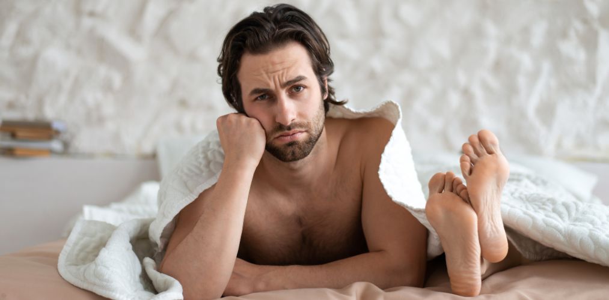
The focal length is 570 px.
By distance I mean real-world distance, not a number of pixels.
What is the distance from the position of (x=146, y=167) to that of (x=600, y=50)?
2327mm

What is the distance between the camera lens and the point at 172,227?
140 cm

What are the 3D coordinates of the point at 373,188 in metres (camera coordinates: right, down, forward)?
(0.17, 0.10, 1.43)

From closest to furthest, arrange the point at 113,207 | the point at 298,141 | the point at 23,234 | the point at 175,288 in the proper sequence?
the point at 175,288 → the point at 298,141 → the point at 113,207 → the point at 23,234

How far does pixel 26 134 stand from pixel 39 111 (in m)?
0.22

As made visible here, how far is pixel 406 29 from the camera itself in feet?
9.51

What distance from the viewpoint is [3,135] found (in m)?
2.74

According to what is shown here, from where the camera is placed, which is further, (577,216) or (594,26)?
(594,26)

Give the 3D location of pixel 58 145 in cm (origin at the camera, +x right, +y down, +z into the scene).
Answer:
(-121, -2, 279)

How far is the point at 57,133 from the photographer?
2.77 m

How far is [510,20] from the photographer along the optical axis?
2846mm

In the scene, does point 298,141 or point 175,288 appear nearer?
point 175,288

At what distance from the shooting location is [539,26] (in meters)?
2.83

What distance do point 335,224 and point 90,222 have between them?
2.09ft

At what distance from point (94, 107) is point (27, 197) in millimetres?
543

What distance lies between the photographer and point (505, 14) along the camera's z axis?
9.34ft

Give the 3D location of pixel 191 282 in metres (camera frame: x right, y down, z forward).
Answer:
(-0.24, 0.28, 1.20)

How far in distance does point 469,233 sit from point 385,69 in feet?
6.15

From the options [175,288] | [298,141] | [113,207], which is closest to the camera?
[175,288]

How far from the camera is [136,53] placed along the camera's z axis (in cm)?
292

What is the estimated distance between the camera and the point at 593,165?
2723 millimetres

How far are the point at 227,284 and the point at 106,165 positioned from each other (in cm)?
176
